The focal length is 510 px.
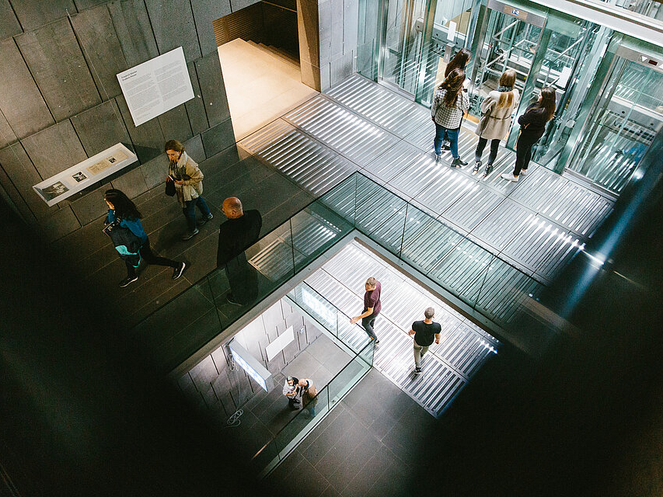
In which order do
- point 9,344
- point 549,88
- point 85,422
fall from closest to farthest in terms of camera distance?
point 9,344, point 85,422, point 549,88

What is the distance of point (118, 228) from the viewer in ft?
18.5

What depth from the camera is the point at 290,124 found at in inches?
343

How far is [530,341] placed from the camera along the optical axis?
14.3 feet

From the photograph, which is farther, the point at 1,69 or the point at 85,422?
the point at 1,69

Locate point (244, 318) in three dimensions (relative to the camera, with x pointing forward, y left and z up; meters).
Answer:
(6.79, 1.15, -0.92)

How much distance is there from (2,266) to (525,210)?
7.40m

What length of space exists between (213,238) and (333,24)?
4.18 metres

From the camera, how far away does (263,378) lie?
815 cm

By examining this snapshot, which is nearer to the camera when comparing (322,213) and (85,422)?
(85,422)

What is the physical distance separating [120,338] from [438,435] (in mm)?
6835

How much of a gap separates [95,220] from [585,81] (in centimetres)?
678

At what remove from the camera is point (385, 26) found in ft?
28.8

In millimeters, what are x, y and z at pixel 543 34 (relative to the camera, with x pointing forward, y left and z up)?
(6647, -2778, 2802)

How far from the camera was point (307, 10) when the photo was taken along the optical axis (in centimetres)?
813

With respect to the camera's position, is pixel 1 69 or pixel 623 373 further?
pixel 1 69

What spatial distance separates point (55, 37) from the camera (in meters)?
5.48

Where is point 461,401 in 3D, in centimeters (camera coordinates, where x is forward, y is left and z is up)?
(700, -178, -211)

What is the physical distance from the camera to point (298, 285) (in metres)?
7.36

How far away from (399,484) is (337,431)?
3.64 feet

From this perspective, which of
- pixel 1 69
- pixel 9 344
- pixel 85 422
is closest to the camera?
pixel 9 344

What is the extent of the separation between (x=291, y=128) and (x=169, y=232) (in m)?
2.86

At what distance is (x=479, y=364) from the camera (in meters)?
7.08
